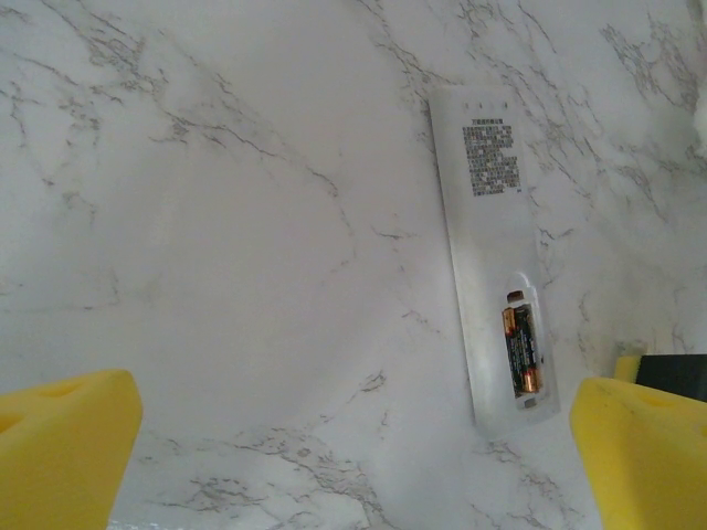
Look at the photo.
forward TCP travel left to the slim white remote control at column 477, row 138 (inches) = 6
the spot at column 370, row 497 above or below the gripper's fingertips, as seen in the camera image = below
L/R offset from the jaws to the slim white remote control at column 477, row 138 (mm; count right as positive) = 59
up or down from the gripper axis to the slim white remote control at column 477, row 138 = up
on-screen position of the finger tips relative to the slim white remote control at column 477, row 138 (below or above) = below
